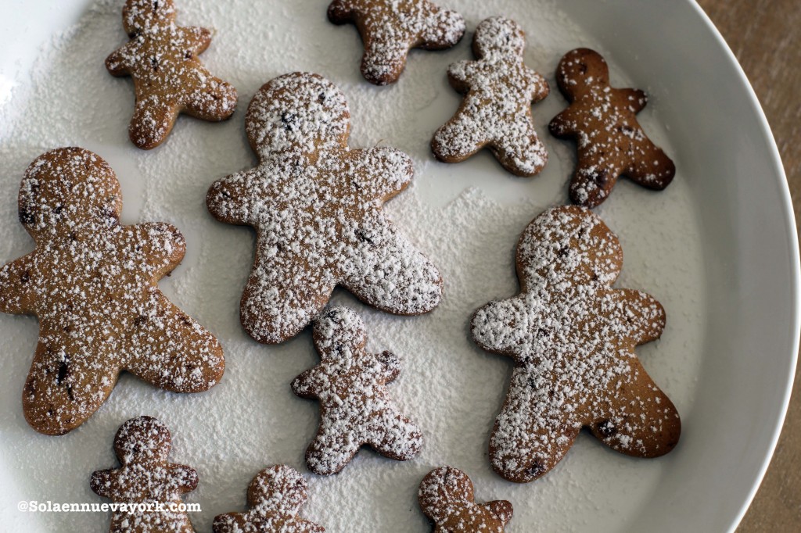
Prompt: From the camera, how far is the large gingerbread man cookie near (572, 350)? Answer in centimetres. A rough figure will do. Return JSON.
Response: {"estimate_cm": 38}

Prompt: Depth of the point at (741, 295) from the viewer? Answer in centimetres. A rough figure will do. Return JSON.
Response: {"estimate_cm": 39}

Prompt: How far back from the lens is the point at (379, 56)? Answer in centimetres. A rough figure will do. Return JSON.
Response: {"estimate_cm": 40}

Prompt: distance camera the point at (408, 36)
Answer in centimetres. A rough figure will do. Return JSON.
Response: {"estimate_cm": 40}

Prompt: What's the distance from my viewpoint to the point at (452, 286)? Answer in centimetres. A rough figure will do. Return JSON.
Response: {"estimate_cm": 39}

